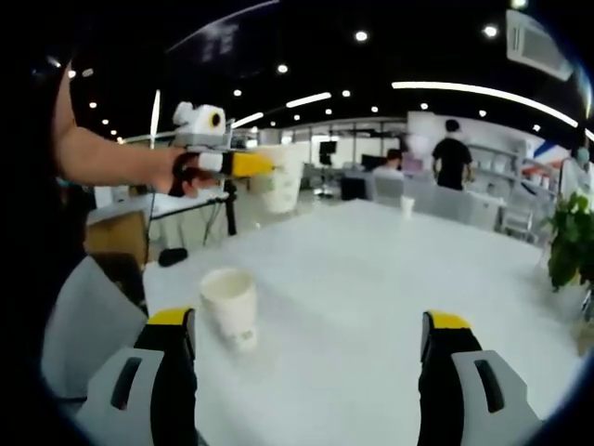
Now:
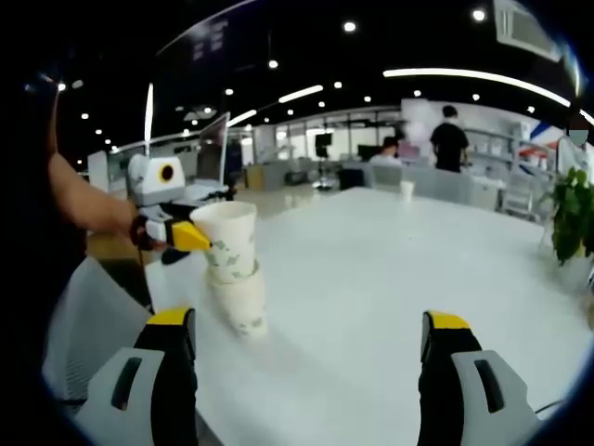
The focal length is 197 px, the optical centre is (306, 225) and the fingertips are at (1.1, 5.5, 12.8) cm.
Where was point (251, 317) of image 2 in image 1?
[242, 329]
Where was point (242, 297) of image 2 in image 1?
[235, 311]
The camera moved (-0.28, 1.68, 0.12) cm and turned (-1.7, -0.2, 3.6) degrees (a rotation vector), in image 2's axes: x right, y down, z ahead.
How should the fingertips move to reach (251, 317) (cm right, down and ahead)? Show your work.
Match in image 1: (242, 329)
Lens distortion: too large to triangulate
Depth ≈ 22.5 cm
Right of the camera ≈ -7.0 cm
Down from the camera ≈ 11.8 cm
From the fingertips = (right, down, depth) − fingertips = (-7.0, 11.8, 22.5) − (1.1, 5.5, 12.8) = (-8.1, 6.3, 9.7) cm
Would closing now pinch that exact spot? no
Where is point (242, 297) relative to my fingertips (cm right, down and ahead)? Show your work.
Match in image 1: (235, 311)
Lens distortion: too large to triangulate
Depth ≈ 20.8 cm
Right of the camera ≈ -7.3 cm
Down from the camera ≈ 8.3 cm
From the fingertips = (right, down, depth) − fingertips = (-7.3, 8.3, 20.8) − (1.1, 5.5, 12.8) = (-8.4, 2.8, 8.0) cm
Would closing now pinch that exact spot? no
